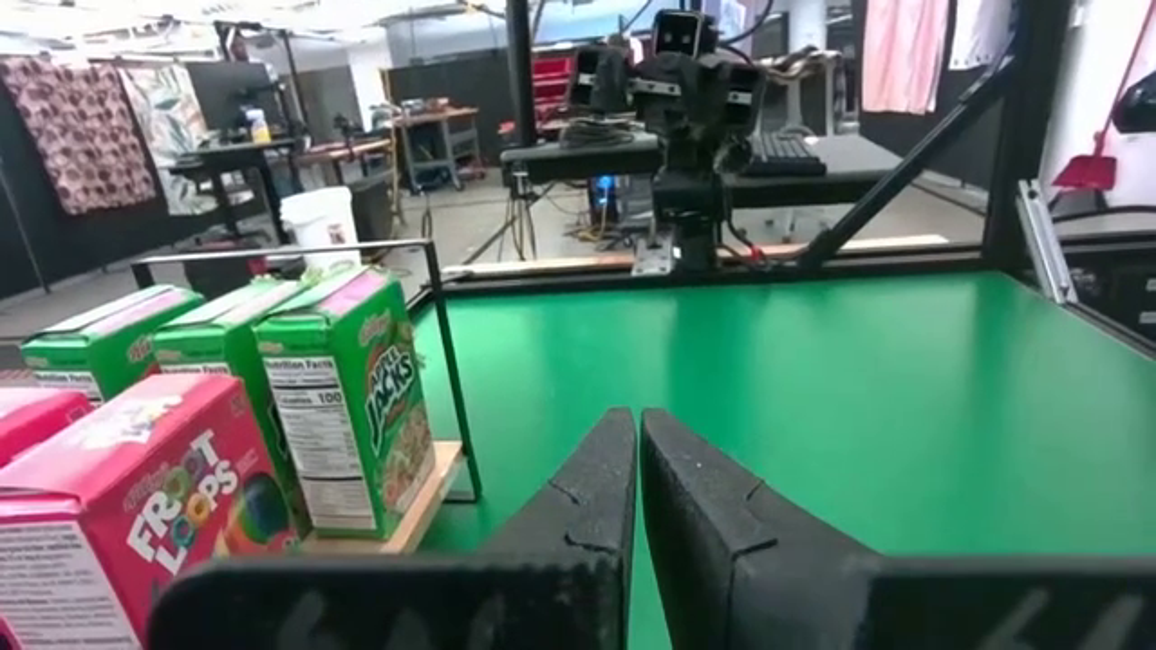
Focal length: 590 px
Please state whether the green cereal box at column 335, row 336 is down or up from the pink-red cereal box at column 141, row 495 in the image frame.
up
Would a robot that picked up the green cereal box at column 335, row 336 and carried it to the pink-red cereal box at column 141, row 495 need to move it farther from the camera or closer to the camera?
closer
Would you say the green cereal box at column 335, row 336 is narrower than 7.3 inches?
yes
Which horizontal direction does the pink-red cereal box at column 141, row 495 take toward the green cereal box at column 335, row 336 in this image, right or left?
right
